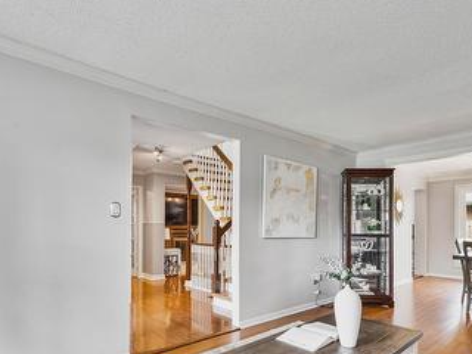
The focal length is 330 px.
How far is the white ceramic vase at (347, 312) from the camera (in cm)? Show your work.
Opposite edges: (347, 284), (347, 347)
Actual span ~ 37.0 cm
Apparent span = 347 - 284 = 63 px
Distance from the camera = focal length * actual span / apparent span = 330 * 37.0 / 63 = 193.8 cm
